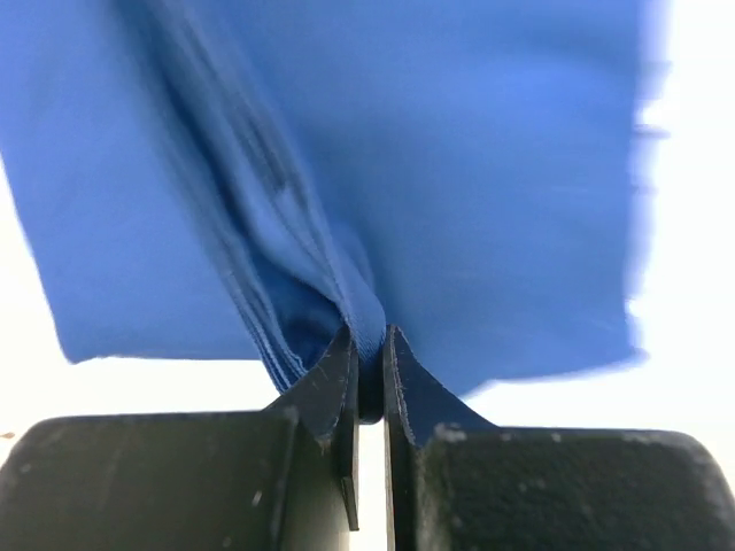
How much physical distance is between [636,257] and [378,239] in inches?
4.91

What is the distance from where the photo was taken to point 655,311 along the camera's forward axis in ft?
0.733

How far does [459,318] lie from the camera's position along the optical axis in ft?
0.718

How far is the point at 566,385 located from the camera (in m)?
0.241

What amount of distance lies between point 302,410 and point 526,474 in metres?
0.055

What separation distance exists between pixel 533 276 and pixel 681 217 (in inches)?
2.95

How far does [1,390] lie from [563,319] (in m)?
0.334

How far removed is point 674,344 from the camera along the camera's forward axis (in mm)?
226

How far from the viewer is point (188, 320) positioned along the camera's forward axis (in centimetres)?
25.1

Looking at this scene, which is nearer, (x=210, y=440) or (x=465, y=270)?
(x=210, y=440)

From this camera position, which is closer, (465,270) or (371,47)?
(371,47)

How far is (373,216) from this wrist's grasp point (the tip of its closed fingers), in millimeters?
73

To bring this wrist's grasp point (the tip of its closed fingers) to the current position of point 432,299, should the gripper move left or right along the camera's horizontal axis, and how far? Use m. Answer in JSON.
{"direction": "right", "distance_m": 0.028}

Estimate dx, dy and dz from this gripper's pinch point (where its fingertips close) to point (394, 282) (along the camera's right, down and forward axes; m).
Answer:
(0.010, -0.018, 0.064)

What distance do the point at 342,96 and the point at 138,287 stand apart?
151mm

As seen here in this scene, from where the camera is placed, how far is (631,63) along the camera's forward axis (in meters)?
0.187

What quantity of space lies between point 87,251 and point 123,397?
0.091 meters

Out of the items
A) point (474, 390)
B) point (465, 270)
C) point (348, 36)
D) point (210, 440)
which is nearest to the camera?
point (210, 440)

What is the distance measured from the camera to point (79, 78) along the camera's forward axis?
8.36 inches

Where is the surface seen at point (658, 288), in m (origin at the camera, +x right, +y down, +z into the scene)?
(0.139, 0.003, 0.220)

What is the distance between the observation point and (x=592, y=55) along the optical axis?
0.607 ft

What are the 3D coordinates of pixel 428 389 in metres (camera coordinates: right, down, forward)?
(0.011, 0.022, 0.091)

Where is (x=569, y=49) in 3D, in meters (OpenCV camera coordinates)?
(0.079, -0.096, 0.184)

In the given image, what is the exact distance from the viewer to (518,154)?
7.76 inches

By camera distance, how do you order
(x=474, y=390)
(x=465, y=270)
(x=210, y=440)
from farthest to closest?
(x=474, y=390), (x=465, y=270), (x=210, y=440)

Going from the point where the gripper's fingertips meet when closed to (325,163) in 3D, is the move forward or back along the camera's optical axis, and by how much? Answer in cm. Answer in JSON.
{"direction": "forward", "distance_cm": 5.0}

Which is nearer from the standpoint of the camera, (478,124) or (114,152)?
(478,124)
